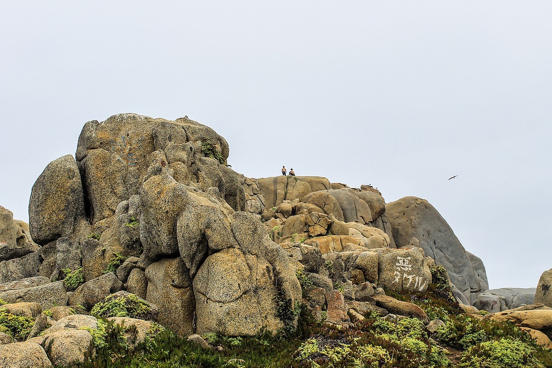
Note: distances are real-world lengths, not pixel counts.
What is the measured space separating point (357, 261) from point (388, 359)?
13.7 metres

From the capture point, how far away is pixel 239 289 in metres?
16.8

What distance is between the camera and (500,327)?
20474 mm

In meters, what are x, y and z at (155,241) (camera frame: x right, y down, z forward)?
(-4.87, 2.34, 19.31)

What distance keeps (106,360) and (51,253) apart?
50.0 feet

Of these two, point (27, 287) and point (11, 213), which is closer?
point (27, 287)

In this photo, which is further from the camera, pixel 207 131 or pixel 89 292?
pixel 207 131

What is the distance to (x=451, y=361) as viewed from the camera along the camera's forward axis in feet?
55.0

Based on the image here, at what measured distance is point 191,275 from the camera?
59.7ft

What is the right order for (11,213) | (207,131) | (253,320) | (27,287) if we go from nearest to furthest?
(253,320), (27,287), (207,131), (11,213)

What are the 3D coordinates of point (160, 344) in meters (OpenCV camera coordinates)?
(-3.49, 4.85, 14.55)

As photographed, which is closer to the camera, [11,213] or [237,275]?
[237,275]

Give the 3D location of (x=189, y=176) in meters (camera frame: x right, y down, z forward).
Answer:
(-4.80, -0.38, 26.56)

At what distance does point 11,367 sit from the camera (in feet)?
39.4

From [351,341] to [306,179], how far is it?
56903mm

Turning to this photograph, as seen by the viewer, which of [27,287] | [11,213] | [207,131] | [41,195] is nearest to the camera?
[27,287]

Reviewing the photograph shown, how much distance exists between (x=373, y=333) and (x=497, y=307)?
86.3ft

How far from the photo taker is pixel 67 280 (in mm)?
21401

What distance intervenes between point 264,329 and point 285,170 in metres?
59.4

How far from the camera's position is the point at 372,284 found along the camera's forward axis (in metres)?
28.2

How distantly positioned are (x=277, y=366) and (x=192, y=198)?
7569mm

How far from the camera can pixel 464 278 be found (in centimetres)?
5379

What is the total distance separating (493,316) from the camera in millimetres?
24655
